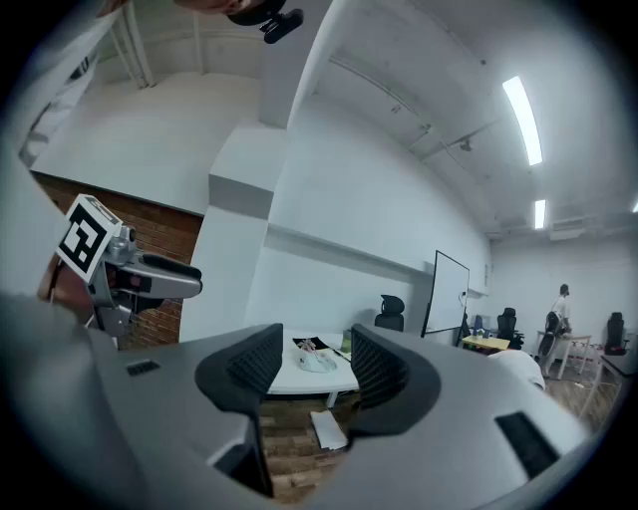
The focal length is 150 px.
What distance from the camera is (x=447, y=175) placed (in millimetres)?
1866

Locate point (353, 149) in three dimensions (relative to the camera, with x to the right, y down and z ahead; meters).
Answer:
(0.338, -0.985, 1.272)

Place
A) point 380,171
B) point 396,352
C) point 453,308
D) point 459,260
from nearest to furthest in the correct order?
point 396,352 < point 380,171 < point 453,308 < point 459,260

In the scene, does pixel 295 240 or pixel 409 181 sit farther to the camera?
pixel 409 181

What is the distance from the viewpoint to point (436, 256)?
1.403 m

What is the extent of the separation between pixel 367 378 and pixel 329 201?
3.769ft

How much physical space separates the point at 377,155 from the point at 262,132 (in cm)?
117.7

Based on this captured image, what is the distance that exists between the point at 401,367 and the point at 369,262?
1.436 metres

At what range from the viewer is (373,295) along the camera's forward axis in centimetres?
140.4

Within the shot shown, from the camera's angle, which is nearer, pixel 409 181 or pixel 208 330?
pixel 208 330

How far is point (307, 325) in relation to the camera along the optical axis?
1139 mm

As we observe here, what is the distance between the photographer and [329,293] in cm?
123.3

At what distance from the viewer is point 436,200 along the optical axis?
1784mm

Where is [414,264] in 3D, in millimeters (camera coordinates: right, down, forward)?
(1019, 133, 1443)

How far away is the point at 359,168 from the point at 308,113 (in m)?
0.736

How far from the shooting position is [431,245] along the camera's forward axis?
161.5 centimetres

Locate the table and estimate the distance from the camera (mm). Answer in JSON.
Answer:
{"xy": [299, 380], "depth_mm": 497}

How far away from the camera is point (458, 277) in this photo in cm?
162.5

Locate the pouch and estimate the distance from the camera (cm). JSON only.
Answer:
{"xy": [316, 361], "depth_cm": 63.6}
